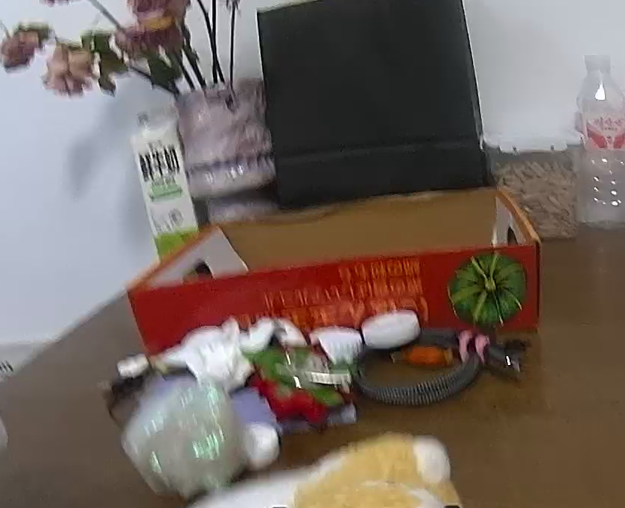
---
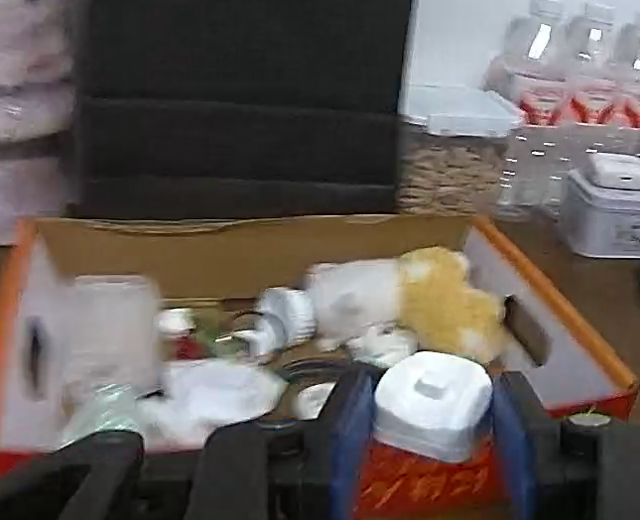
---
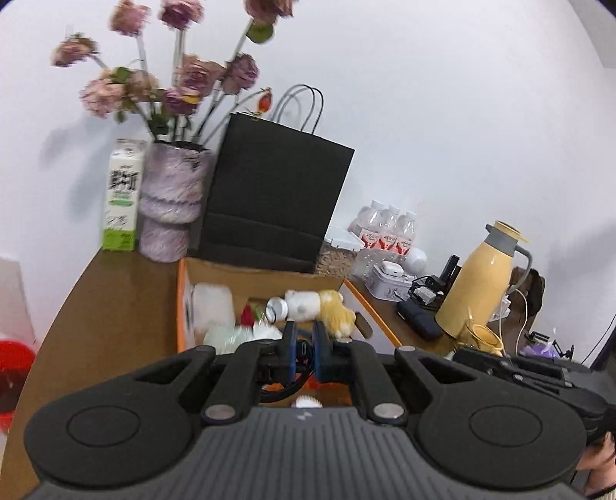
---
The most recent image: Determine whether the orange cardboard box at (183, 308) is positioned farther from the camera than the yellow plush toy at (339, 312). nope
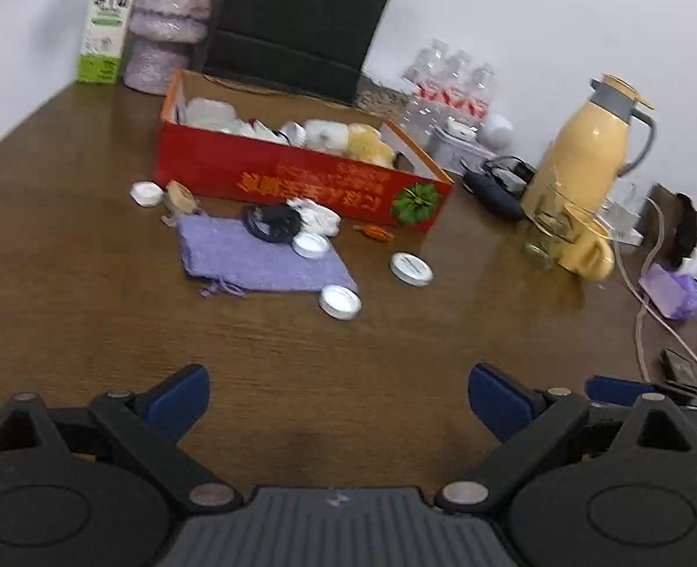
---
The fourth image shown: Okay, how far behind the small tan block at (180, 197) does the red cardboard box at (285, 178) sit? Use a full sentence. Relative to the camera, the red cardboard box at (285, 178) is deeper than the small tan block at (180, 197) by 0.057 m.
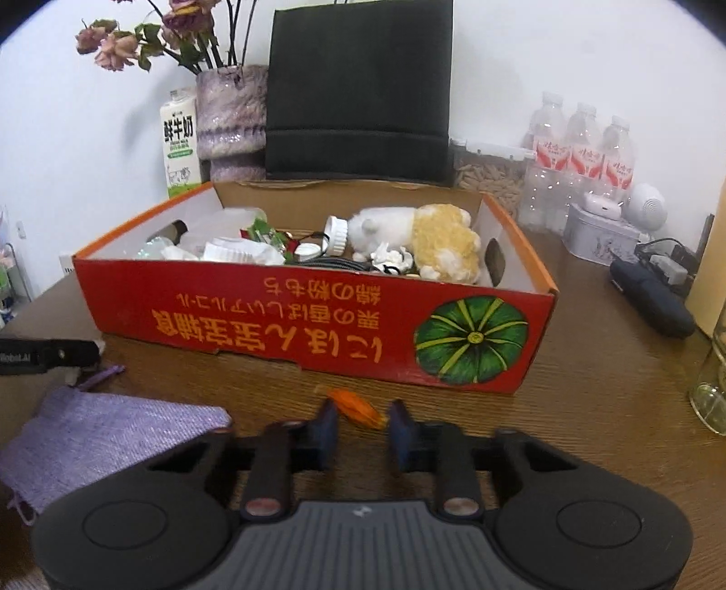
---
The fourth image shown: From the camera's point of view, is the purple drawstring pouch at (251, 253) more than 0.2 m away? yep
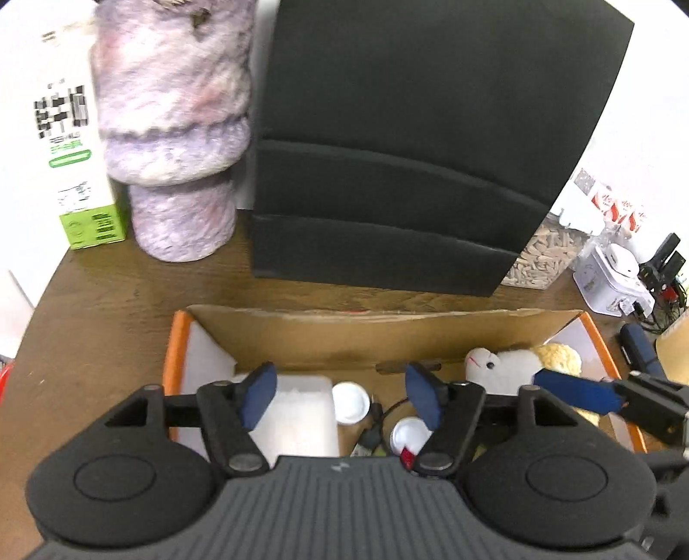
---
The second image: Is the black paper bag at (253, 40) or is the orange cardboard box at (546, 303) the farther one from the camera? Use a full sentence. Of the black paper bag at (253, 40) and the orange cardboard box at (546, 303), the one farther from the camera is the black paper bag.
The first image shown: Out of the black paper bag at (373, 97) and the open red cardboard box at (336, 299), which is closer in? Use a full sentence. Checking the black paper bag at (373, 97) against the open red cardboard box at (336, 299), the one with less depth is the open red cardboard box.
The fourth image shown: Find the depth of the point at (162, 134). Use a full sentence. In camera coordinates, the point at (162, 134) has a depth of 0.349 m.
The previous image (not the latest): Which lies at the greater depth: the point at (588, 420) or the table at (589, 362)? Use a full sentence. Measured from the camera, the farther of the point at (588, 420) and the table at (589, 362) is the table at (589, 362).
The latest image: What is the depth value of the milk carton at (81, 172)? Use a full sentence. The milk carton at (81, 172) appears at a camera distance of 0.205 m.
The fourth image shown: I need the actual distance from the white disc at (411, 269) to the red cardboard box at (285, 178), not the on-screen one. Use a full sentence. The distance from the white disc at (411, 269) to the red cardboard box at (285, 178) is 0.152 m.
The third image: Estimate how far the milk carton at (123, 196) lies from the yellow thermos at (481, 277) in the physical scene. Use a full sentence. The yellow thermos at (481, 277) and the milk carton at (123, 196) sit about 0.805 m from each other.
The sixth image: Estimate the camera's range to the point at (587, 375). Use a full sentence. Along the camera's viewing axis, the point at (587, 375) is 0.220 m out.
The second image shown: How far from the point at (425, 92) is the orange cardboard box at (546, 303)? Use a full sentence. From the orange cardboard box at (546, 303) to the point at (425, 92) it is 0.286 m.
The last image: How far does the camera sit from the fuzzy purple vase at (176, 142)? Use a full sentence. In camera coordinates, the fuzzy purple vase at (176, 142) has a depth of 0.184 m.
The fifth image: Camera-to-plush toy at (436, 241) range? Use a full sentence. The camera sees the plush toy at (436, 241) at a depth of 0.262 m.
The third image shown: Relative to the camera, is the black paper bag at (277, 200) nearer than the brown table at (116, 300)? nope
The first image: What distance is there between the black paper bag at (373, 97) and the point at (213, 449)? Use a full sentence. The black paper bag at (373, 97) and the point at (213, 449) sit about 0.482 m from each other.
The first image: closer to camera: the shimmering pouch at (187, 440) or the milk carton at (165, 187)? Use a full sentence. Checking the shimmering pouch at (187, 440) against the milk carton at (165, 187), the one with less depth is the shimmering pouch.
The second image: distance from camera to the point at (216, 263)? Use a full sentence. The point at (216, 263) has a depth from the camera of 0.518 m.
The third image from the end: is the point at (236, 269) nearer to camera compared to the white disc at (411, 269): yep
